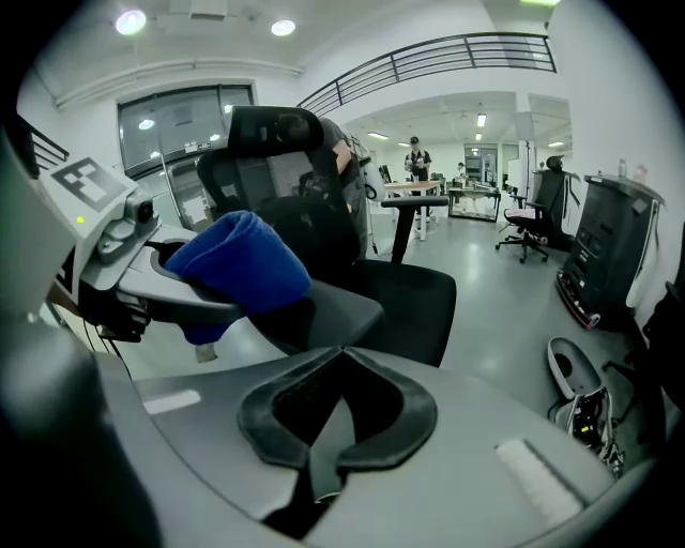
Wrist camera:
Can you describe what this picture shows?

A robot's gripper holds a blue cloth in a bright indoor workspace with office chairs, desks and people in the background.

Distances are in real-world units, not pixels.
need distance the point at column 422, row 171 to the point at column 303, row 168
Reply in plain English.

About 289 cm.

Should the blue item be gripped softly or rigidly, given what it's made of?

Softly

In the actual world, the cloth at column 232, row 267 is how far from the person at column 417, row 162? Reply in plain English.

Estimated: 334 cm.

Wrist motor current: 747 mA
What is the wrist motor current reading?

The wrist motor current is 747 mA.

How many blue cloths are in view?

There is one blue cloth.

